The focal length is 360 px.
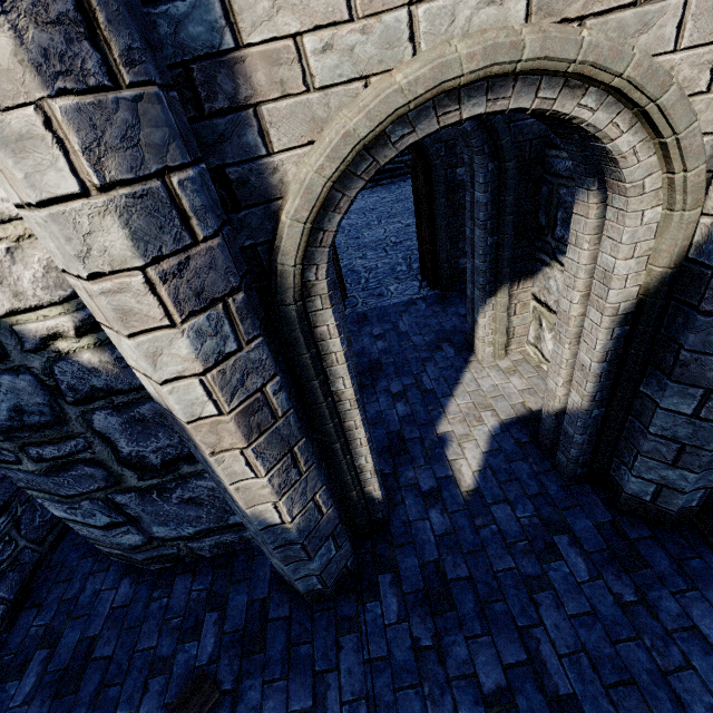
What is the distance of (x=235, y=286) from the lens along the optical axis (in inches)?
60.4

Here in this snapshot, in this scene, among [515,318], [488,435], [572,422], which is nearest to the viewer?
[572,422]

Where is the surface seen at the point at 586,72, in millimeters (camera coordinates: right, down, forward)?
(947, -1167, 1468)

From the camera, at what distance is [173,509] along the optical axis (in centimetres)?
296

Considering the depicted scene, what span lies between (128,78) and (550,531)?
3831 mm

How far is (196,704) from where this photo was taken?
254cm

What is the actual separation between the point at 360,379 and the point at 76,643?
375 cm

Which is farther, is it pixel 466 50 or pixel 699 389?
pixel 699 389

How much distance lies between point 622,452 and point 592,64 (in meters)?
2.70

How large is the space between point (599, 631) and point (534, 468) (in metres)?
1.32

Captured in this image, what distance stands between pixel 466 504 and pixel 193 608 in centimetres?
259

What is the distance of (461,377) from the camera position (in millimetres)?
4758

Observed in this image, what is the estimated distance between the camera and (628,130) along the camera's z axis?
1.68 metres

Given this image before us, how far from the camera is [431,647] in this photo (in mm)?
2561

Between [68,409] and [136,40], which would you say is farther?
[68,409]

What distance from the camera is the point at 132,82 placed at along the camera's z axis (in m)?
1.09

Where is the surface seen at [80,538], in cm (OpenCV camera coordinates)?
(-301, 199, 389)

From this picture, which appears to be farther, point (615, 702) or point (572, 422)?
point (572, 422)

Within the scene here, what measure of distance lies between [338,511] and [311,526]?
1.40ft

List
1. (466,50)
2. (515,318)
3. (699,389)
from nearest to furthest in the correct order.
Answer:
(466,50) < (699,389) < (515,318)

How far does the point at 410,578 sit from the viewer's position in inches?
116

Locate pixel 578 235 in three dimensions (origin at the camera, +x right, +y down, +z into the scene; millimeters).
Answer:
(1506, -819, 2416)

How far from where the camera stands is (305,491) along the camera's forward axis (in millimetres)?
2270
